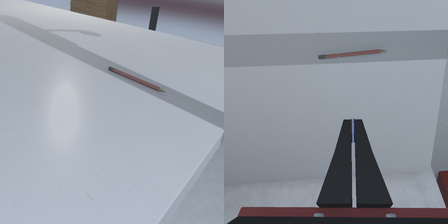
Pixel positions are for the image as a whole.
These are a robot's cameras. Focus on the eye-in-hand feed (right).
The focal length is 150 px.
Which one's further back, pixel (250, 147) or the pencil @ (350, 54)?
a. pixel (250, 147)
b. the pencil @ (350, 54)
a. pixel (250, 147)
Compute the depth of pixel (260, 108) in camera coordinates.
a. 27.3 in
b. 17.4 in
b. 17.4 in
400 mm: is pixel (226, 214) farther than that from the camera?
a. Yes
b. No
a. Yes
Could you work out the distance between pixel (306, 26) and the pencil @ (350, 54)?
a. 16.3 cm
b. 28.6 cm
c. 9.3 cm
c. 9.3 cm
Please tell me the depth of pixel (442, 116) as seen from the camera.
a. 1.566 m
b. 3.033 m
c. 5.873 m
a. 1.566 m
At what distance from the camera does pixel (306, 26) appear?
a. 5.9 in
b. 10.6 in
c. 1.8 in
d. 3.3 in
b. 10.6 in
